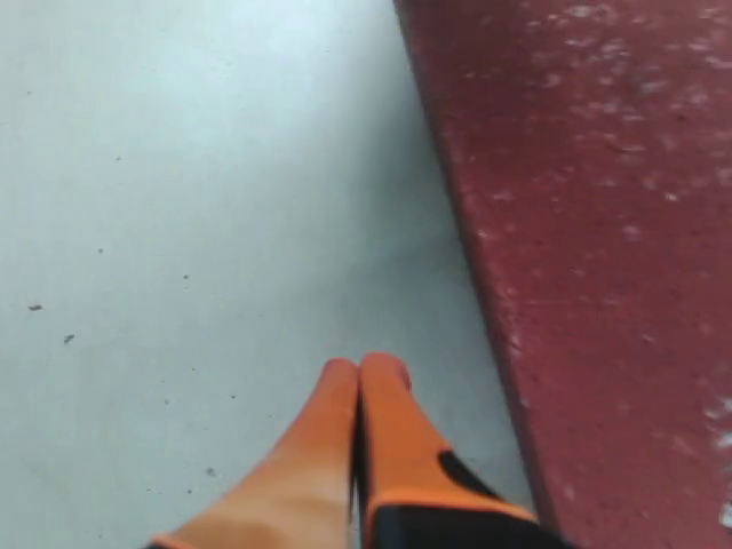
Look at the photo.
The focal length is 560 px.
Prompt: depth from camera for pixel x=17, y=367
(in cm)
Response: 22.5 cm.

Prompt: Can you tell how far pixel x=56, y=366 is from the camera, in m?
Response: That's 0.223 m.

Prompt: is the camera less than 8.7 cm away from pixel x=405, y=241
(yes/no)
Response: no

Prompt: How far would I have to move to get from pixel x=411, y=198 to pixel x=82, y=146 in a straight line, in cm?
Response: It comes to 14.2 cm.

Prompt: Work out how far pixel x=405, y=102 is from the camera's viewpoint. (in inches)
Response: The camera is 8.9 in from pixel x=405, y=102.

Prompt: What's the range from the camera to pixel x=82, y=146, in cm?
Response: Somewhere near 24.1 cm.

